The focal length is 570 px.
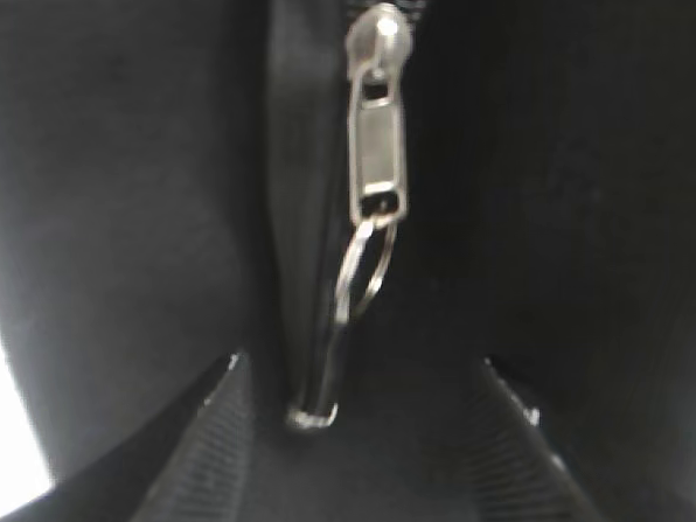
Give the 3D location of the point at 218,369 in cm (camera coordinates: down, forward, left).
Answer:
(2.0, 10.7, 2.4)

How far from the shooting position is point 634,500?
2.80 inches

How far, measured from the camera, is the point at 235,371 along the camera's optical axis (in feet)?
0.35

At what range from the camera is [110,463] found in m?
0.08

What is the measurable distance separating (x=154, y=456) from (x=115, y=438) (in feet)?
0.29

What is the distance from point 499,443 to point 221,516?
0.160ft

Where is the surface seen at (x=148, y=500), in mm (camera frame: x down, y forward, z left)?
(28, 70, 24)

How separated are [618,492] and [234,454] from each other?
0.06m

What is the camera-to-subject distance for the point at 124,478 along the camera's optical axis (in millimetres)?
75

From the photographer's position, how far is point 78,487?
73 millimetres

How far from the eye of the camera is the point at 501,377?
0.10 m

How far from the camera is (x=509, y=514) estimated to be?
93 mm

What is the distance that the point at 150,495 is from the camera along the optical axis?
0.07 metres

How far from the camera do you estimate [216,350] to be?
0.17 meters

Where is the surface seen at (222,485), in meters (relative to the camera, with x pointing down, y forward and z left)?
(0.038, 0.099, 0.021)

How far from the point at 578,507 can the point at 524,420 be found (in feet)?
0.07
